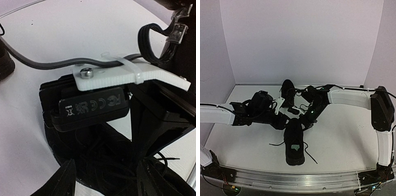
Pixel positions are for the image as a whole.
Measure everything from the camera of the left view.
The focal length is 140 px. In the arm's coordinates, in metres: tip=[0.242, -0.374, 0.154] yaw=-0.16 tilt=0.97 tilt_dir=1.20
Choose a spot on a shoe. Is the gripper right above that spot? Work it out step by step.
Shoe: pixel (100, 159)
Spot straight below the gripper: (90, 165)
Error right in the picture ≈ 0.011 m
Error up in the picture ≈ 0.007 m
Picture right, in the arm's axes = (cos(yaw), sin(yaw)) = (cos(-0.16), sin(-0.16)) = (0.987, -0.159)
Picture up, in the arm's axes = (-sin(yaw), cos(yaw)) = (0.159, 0.987)
Move = error right * picture right + error up * picture up = 0.011 * (0.987, -0.159) + 0.007 * (0.159, 0.987) = (0.012, 0.005) m
Target = tip + move = (0.242, -0.374) + (0.012, 0.005) = (0.254, -0.369) m
Length of the move = sqrt(0.012^2 + 0.005^2) = 0.013 m
Lined up (within 0.02 m)? 0.013 < 0.02, so yes
